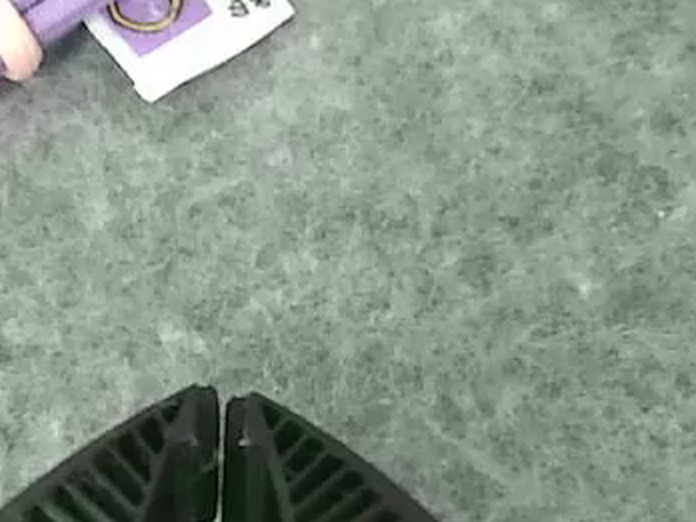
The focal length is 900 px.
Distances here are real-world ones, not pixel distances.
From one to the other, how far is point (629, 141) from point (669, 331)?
0.031 meters

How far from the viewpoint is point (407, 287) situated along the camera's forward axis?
0.476 feet

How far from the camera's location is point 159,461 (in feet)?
0.360

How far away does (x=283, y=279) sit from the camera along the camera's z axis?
144 millimetres

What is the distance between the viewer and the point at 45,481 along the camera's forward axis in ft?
0.336

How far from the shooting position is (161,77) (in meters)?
0.147

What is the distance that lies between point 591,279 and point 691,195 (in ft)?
0.070

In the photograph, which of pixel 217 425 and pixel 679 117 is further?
pixel 679 117

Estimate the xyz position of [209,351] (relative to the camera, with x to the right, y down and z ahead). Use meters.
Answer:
(-0.022, 0.014, 0.142)

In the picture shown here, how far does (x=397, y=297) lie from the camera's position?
5.70 inches

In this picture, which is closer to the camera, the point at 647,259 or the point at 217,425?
the point at 217,425

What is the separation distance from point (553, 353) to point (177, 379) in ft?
0.195

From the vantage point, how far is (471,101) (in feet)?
0.493

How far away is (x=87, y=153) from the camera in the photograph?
14.6cm

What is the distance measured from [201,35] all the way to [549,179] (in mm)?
62

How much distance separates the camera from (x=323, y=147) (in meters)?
0.148

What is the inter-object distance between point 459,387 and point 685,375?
0.035 metres

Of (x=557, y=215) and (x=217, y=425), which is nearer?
(x=217, y=425)

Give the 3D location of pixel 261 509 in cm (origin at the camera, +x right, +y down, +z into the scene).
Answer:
(-1.1, 3.1, 11.3)

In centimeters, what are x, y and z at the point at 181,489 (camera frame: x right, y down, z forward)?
(-2.1, 2.9, 11.3)

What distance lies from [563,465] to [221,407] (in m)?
0.054
